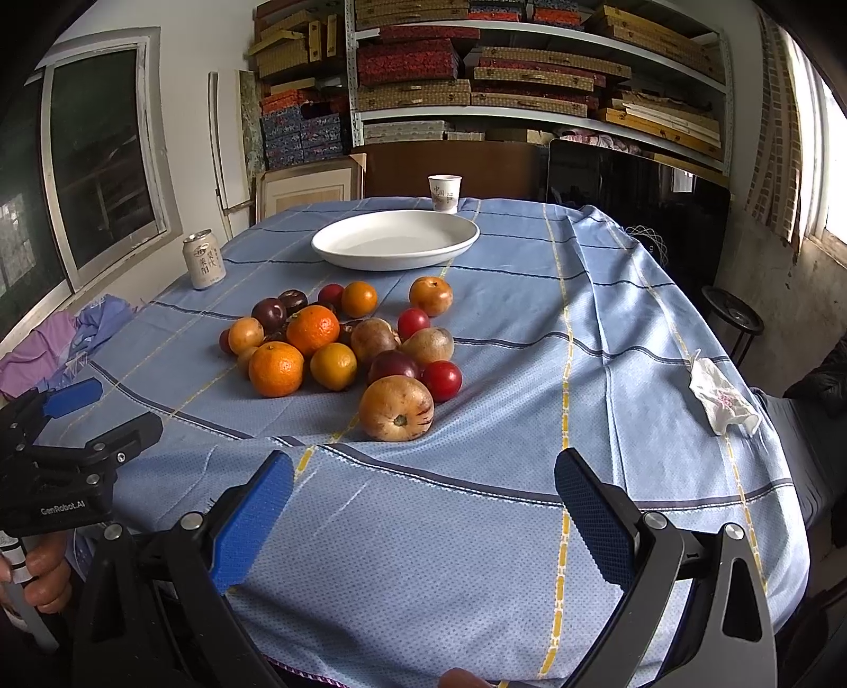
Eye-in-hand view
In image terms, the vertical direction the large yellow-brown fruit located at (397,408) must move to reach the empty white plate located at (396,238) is up.
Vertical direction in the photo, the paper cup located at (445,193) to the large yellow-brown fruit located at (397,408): down.
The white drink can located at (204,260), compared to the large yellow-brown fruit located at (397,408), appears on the left side in the image.
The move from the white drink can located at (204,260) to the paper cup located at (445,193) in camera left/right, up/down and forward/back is 40 centimeters to the right, 20 centimeters up and 22 centimeters forward.
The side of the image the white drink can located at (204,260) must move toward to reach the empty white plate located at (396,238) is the right.
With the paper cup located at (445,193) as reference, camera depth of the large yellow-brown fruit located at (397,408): closer.
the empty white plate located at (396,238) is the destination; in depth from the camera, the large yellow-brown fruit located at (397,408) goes farther
